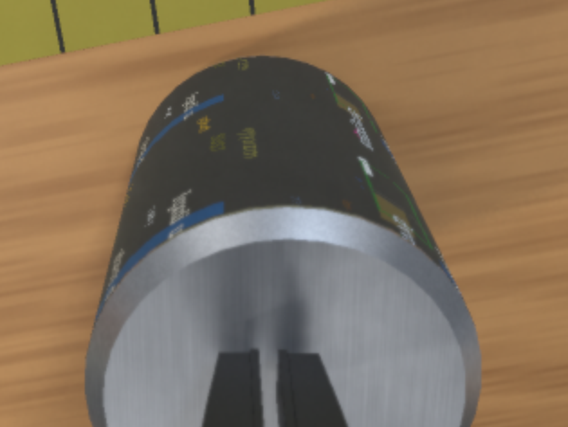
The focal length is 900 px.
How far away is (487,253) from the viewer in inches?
11.16

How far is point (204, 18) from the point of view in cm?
24.7

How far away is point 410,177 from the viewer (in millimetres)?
271

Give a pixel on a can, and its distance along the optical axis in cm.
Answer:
(269, 269), 15.6 cm

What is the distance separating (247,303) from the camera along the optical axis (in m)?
0.159
